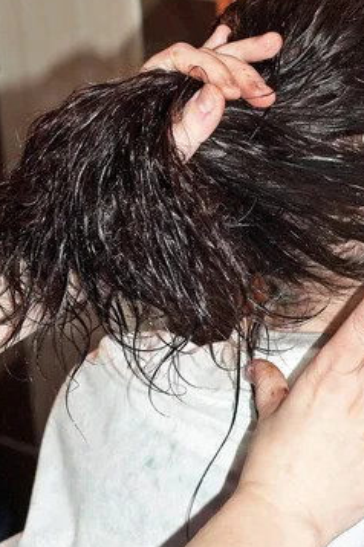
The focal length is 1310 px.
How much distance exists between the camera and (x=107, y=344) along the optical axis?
149cm

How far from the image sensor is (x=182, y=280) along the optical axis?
115 cm

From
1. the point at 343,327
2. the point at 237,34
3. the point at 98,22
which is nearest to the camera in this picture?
the point at 343,327

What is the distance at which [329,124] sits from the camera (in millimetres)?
1199

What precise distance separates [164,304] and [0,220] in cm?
19

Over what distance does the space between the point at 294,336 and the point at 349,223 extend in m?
0.16

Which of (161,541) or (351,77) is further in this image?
(161,541)

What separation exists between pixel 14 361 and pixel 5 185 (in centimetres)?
169

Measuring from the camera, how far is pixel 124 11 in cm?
237

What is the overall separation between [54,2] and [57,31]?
0.18 ft

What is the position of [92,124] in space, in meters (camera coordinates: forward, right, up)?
(1.15, -0.08, 0.13)

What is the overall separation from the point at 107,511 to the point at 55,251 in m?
0.41

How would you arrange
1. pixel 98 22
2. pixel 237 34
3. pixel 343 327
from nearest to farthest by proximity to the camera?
pixel 343 327 → pixel 237 34 → pixel 98 22

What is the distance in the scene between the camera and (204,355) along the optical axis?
1391 millimetres

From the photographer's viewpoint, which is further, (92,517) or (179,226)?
(92,517)

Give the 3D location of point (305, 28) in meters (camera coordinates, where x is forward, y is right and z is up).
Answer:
(1.22, 0.11, 0.23)

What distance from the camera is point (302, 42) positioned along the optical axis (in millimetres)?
1219

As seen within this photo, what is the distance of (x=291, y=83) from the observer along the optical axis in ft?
3.96

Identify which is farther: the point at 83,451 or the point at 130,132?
the point at 83,451

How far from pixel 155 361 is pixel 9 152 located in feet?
4.65

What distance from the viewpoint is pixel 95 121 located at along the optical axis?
3.78ft

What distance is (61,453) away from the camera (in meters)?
1.57

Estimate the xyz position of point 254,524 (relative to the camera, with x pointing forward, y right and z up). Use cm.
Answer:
(103, 6, -20)
